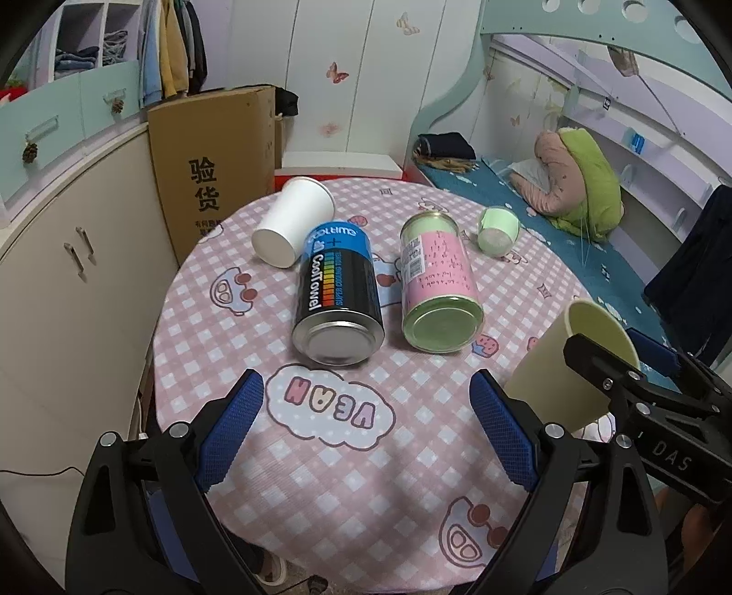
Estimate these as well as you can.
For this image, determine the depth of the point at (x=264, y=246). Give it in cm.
27.0 centimeters
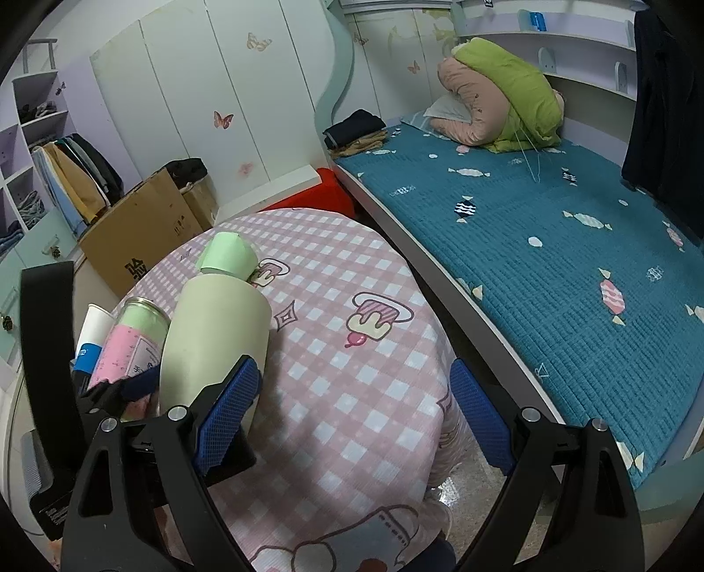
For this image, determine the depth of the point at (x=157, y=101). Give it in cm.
97.2 centimeters
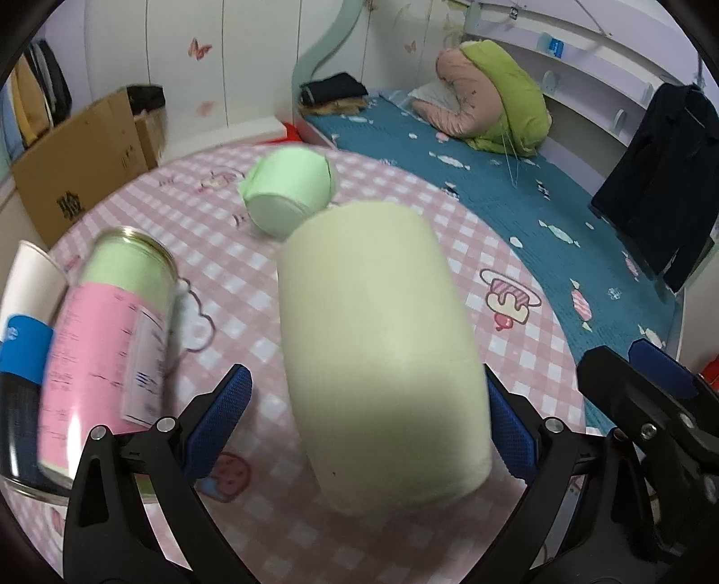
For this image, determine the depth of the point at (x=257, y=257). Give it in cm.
18.7 centimeters
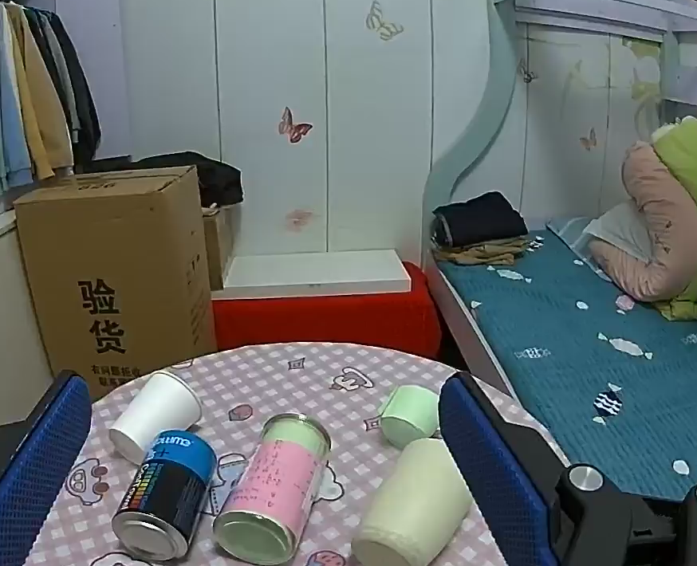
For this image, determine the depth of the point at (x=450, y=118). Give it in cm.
177.5 centimeters
